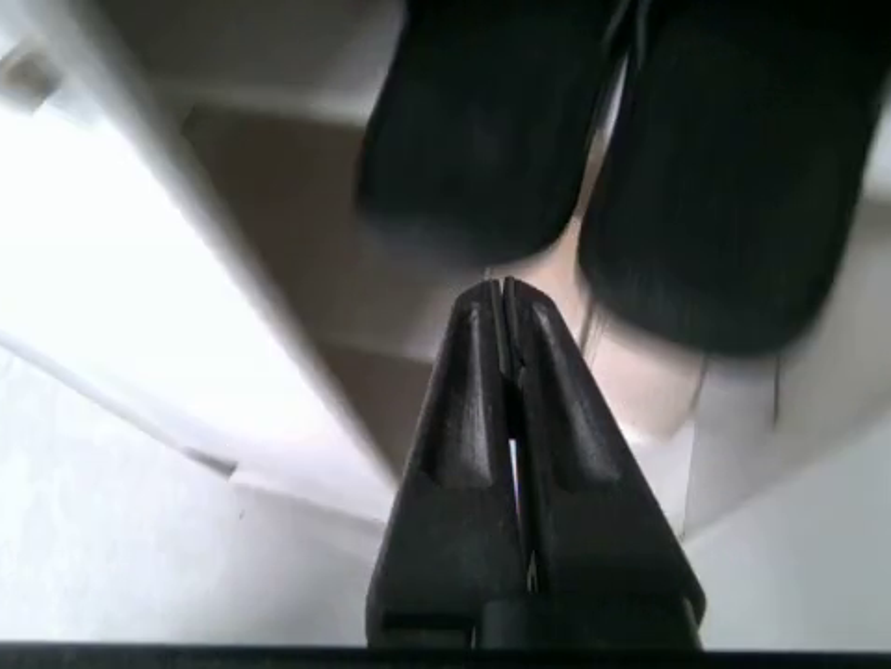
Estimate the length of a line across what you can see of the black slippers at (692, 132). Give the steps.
True size ≈ 17.4 cm
Opposite edges: (402, 32), (860, 191)
Size in the image = √((860 − 402)² + (191 − 32)²) = 485 px
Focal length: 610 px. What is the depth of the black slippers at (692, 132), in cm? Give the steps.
Distance = focal length × true size ÷ size in the image = 610 × 17.4 ÷ 485 = 21.9 cm
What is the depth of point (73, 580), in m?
0.81
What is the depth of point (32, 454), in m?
0.90
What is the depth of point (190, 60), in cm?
27.8
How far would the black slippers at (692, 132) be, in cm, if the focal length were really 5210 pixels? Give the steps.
Distance = focal length × true size ÷ size in the image = 5210 × 17.4 ÷ 485 = 186.9 cm
